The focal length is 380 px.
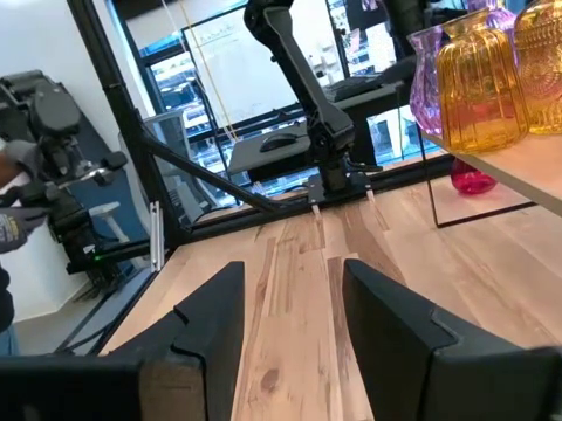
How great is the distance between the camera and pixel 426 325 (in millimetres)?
69

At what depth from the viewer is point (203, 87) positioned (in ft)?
11.02

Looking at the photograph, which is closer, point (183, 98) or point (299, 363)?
point (299, 363)

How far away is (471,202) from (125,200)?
6.038 feet

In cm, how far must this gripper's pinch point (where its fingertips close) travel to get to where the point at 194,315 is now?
4.4

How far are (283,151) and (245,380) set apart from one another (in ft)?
2.81

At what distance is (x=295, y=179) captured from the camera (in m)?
1.13

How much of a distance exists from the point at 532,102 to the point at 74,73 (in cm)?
370.9

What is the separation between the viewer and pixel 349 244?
58.1 centimetres

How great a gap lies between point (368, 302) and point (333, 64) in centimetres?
343.7

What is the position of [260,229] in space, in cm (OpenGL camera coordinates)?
(-4.2, -3.8, -75.6)

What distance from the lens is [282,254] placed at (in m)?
0.62

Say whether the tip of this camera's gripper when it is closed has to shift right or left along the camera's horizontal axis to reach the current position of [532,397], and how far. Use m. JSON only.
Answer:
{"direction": "right", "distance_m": 0.023}

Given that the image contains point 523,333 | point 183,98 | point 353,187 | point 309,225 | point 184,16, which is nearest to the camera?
point 523,333

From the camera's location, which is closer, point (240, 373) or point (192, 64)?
point (240, 373)

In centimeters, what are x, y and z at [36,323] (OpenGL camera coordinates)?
(-193.5, -89.6, -288.4)

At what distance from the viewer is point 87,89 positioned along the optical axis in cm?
330.9

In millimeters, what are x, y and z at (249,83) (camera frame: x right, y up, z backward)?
(-275, 1106, -3314)

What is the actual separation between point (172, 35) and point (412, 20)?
10.473ft

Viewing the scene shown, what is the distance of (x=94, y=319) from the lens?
0.59m

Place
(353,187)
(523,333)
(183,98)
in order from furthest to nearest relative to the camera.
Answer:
(183,98) → (353,187) → (523,333)

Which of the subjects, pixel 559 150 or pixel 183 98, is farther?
pixel 183 98

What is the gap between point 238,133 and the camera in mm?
3473

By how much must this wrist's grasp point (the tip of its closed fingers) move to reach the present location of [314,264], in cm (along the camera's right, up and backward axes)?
(4.3, -6.0, -44.4)

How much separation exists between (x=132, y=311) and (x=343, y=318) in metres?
0.35

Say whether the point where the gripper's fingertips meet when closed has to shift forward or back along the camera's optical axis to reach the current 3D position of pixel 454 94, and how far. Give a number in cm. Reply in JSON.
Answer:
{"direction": "forward", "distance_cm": 21.1}

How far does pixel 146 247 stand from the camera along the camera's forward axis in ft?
2.75
